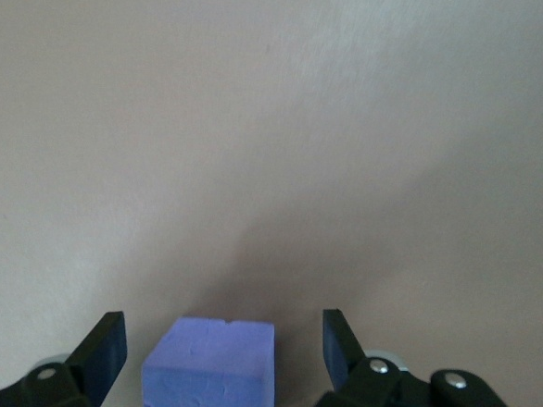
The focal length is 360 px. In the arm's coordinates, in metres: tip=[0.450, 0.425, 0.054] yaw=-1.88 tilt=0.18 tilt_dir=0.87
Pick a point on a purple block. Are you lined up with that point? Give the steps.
Purple block: at (210, 363)
Spot straight below the gripper: (246, 278)
Offset right in the picture ~ -0.009 m
Offset up in the picture ~ -0.027 m
Picture right, in the arm's axes = (cos(yaw), sin(yaw)) = (cos(-1.88), sin(-1.88)) = (-0.304, -0.953)
Picture up, in the arm's axes = (-sin(yaw), cos(yaw)) = (0.953, -0.304)
Move = offset right * picture right + offset up * picture up = -0.009 * (-0.304, -0.953) + (-0.027) * (0.953, -0.304) = (-0.023, 0.017) m
Target = tip + move = (0.450, 0.425) + (-0.023, 0.017) = (0.427, 0.442) m
Length of the move = sqrt((-0.023)**2 + 0.017**2) = 0.029 m
Lined up (within 0.02 m)? 0.029 >= 0.02, so no
